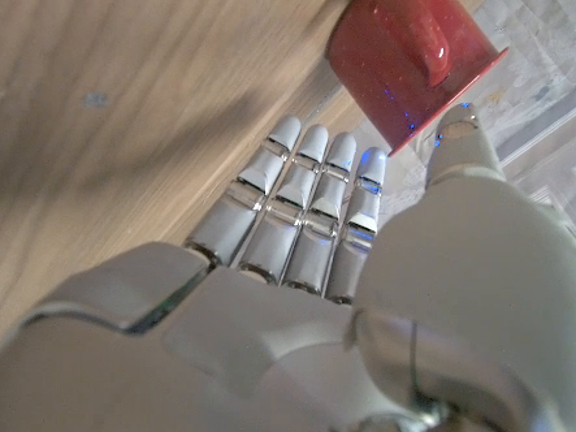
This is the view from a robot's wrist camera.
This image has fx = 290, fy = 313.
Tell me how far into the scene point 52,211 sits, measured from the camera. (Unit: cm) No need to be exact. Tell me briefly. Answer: Close to 14 cm.
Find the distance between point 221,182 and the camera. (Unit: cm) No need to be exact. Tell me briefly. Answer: Estimated at 27 cm.
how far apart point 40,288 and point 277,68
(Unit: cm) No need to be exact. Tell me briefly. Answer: Looks like 19 cm.
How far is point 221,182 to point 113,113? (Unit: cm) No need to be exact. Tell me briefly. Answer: Approximately 15 cm.
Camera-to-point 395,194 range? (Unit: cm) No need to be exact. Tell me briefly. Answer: About 51 cm from the camera.
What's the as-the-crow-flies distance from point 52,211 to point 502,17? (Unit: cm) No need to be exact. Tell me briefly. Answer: roughly 57 cm
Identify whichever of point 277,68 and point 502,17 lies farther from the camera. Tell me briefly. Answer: My answer is point 502,17.
